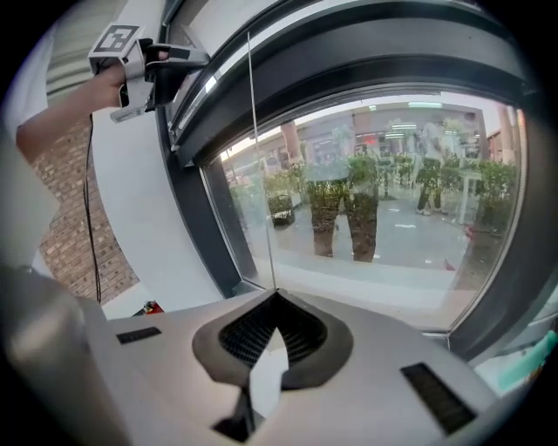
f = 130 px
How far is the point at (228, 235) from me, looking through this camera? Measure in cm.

54.7 cm

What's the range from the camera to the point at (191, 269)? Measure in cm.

48.2 cm

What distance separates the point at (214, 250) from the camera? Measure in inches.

20.5 in

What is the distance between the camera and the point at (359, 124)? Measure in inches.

7.2 in

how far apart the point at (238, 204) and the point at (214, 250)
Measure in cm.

23.3 cm

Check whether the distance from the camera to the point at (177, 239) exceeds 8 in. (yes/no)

yes

